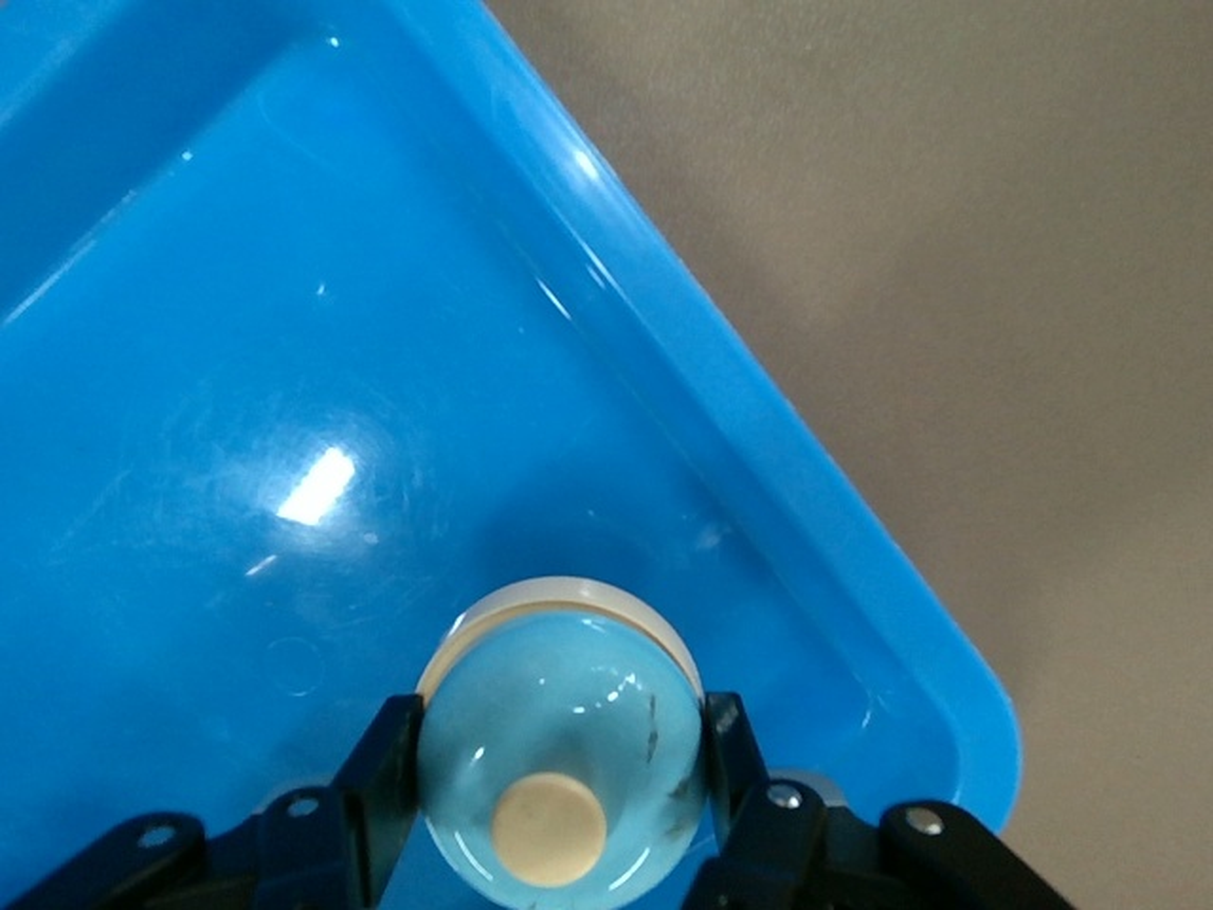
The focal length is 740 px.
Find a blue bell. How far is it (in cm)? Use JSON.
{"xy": [558, 759], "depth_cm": 12.5}
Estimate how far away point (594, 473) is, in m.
0.18
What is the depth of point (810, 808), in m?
0.11
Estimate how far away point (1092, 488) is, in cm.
18.5
